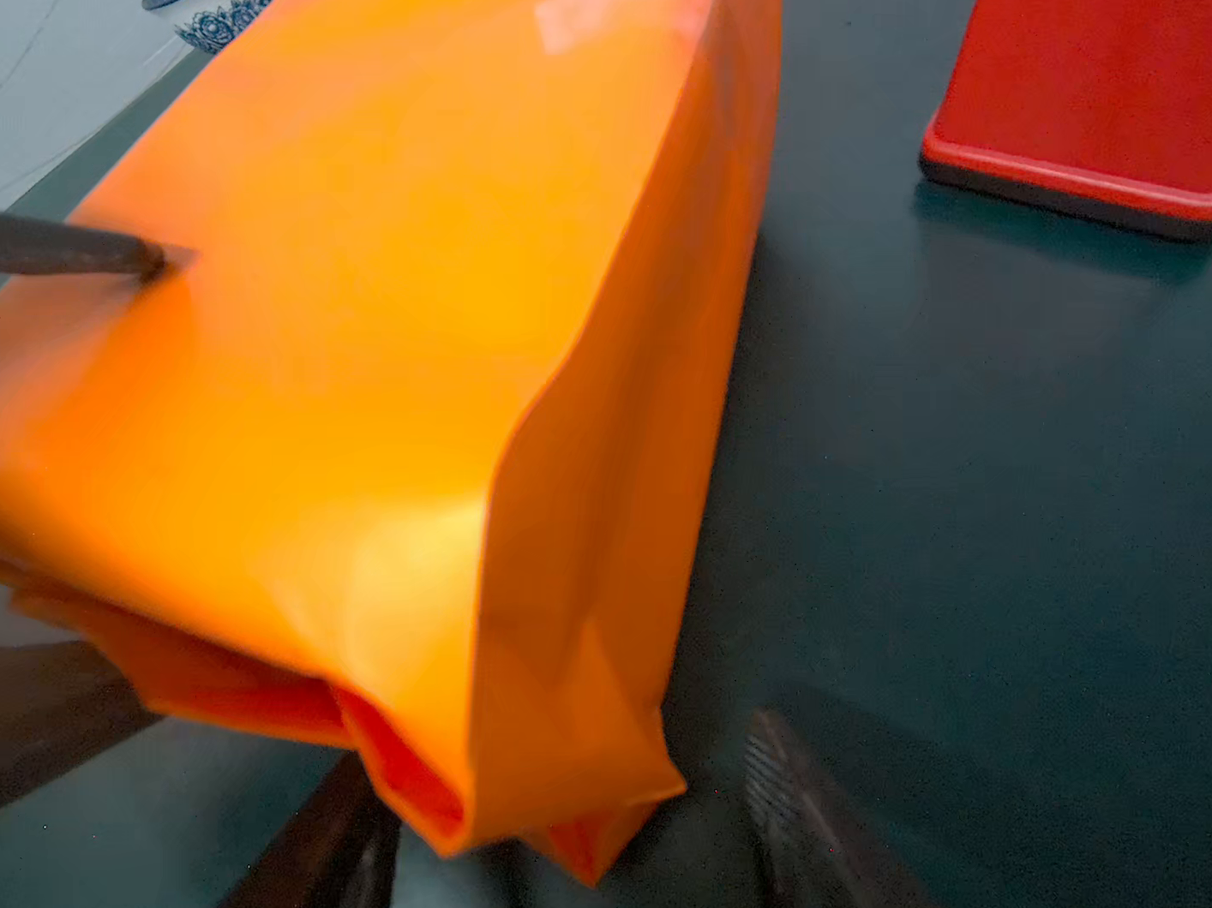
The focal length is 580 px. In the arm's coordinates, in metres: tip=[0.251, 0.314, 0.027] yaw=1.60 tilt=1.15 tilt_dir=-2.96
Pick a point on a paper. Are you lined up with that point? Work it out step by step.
Paper: pixel (391, 318)
Where the gripper would land if lowered vertically: (591, 760)
Error right in the picture ≈ 0.001 m
Error up in the picture ≈ 0.032 m
Picture right, in the arm's axes = (cos(yaw), sin(yaw)) = (cos(1.60), sin(1.60)) = (-0.029, 1.000)
Picture up, in the arm's axes = (-sin(yaw), cos(yaw)) = (-1.000, -0.029)
Move = error right × picture right + error up × picture up = 0.001 × (-0.029, 1.000) + 0.032 × (-1.000, -0.029) = (-0.032, 0.000) m
Target = tip + move = (0.251, 0.314) + (-0.032, 0.000) = (0.219, 0.314) m
Length of the move = √((-0.032)² + 0.000²) = 0.032 m
Lined up (within 0.02 m)? 0.032 ≥ 0.02, so no
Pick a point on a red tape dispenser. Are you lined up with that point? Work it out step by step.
Red tape dispenser: pixel (1148, 69)
Where the gripper would land if lowered vertically: (591, 760)
Error right in the picture ≈ 0.126 m
Error up in the picture ≈ 0.096 m
Picture right, in the arm's axes = (cos(yaw), sin(yaw)) = (cos(1.60), sin(1.60)) = (-0.029, 1.000)
Picture up, in the arm's axes = (-sin(yaw), cos(yaw)) = (-1.000, -0.029)
Move = error right × picture right + error up × picture up = 0.126 × (-0.029, 1.000) + 0.096 × (-1.000, -0.029) = (-0.100, 0.123) m
Target = tip + move = (0.251, 0.314) + (-0.100, 0.123) = (0.151, 0.437) m
Length of the move = √((-0.100)² + 0.123²) = 0.159 m
Lined up (within 0.02 m)? 0.159 ≥ 0.02, so no
